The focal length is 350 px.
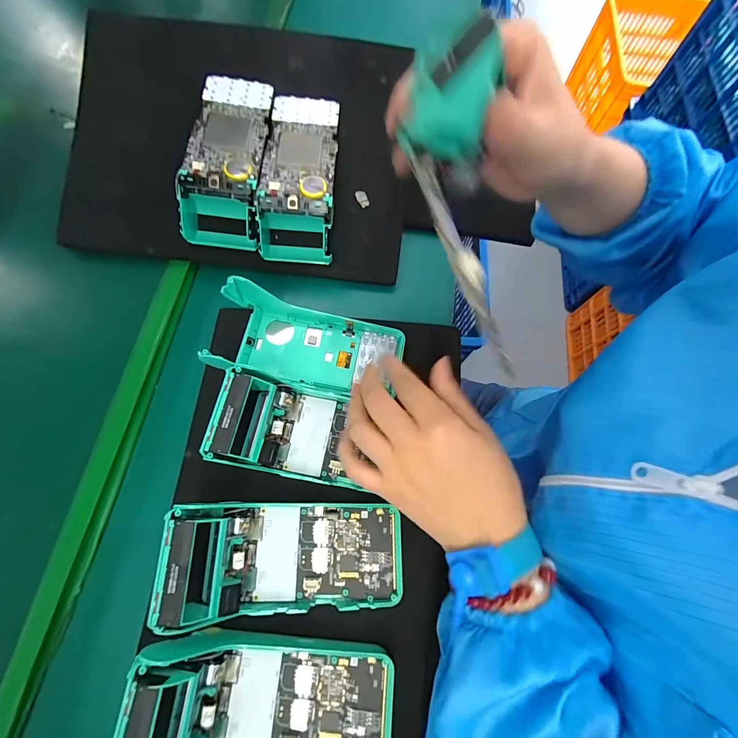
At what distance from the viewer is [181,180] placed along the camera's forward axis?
0.312m

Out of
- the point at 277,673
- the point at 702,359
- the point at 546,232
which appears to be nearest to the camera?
the point at 702,359

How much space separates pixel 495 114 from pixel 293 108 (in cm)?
27.8

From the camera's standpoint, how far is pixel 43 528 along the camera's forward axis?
0.401 meters

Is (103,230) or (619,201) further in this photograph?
(103,230)

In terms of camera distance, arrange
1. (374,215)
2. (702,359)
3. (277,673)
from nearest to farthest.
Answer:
1. (702,359)
2. (277,673)
3. (374,215)

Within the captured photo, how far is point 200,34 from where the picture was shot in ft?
1.122

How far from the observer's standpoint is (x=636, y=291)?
13.95 inches

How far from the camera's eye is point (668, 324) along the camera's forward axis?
0.747ft

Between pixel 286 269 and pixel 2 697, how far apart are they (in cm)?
39.6

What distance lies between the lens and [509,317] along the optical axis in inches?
20.61

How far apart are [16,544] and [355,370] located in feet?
1.401

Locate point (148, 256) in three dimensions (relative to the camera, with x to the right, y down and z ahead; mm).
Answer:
(-225, -115, 355)

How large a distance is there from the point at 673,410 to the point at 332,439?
23.6cm

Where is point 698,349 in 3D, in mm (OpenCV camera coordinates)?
(198, -12, 209)

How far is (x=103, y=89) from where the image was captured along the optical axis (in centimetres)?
34.2

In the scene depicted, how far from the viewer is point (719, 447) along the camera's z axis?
0.171 meters

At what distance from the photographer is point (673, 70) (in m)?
0.863

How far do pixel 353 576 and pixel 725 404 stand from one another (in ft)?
0.863

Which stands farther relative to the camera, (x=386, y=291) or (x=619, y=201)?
(x=386, y=291)

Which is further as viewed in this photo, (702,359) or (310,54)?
(310,54)

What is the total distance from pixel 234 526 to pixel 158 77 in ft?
1.417

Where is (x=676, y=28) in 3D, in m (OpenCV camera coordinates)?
(1.058, -1.171, 1.196)
